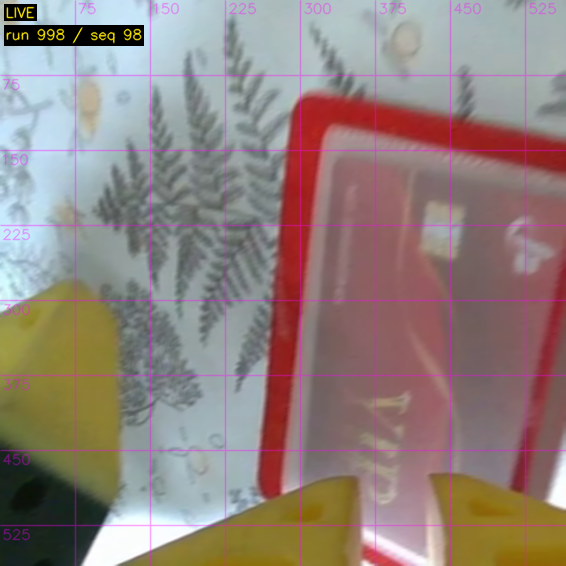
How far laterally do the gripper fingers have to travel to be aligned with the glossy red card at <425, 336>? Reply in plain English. Estimate: 0.7 cm right.
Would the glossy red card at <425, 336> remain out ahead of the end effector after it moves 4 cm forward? yes
